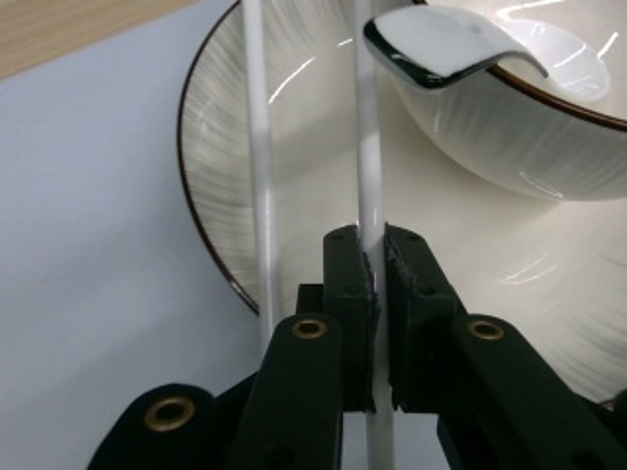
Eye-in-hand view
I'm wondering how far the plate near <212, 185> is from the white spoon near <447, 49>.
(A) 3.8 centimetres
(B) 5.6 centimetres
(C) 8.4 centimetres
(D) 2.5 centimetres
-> (C) 8.4 centimetres
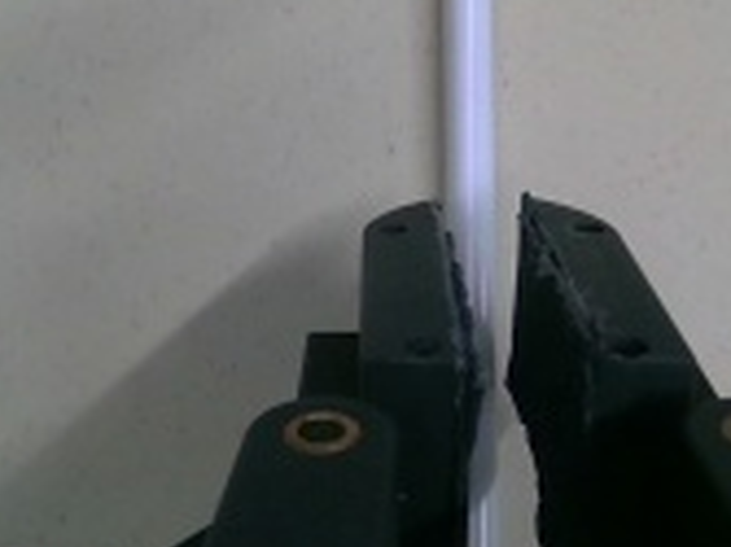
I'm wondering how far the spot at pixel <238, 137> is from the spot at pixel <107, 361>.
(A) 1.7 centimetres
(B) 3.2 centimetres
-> (B) 3.2 centimetres
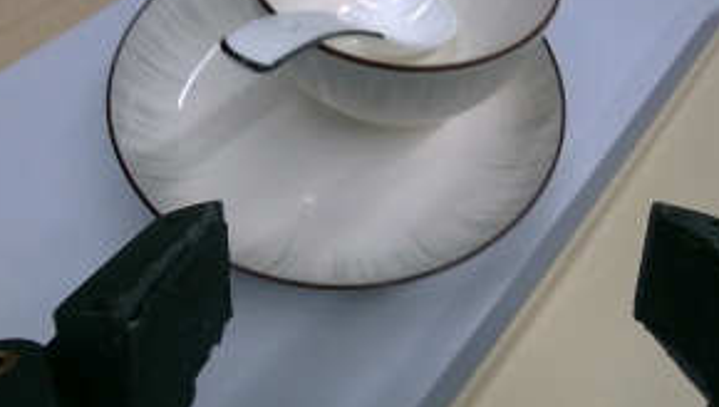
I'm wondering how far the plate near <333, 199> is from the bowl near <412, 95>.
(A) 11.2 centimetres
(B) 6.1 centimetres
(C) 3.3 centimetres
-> (B) 6.1 centimetres
